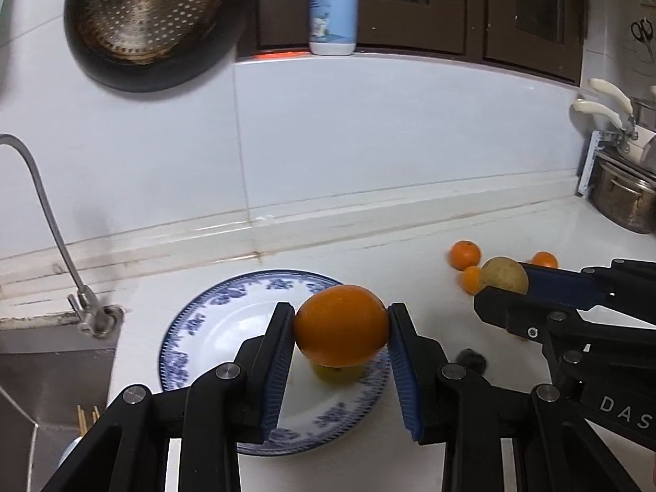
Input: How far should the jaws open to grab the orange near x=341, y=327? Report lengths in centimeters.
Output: Around 3.4cm.
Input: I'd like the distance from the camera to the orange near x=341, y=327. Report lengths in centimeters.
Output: Around 10.3cm.
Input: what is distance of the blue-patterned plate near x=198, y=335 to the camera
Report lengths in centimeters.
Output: Around 28.9cm.
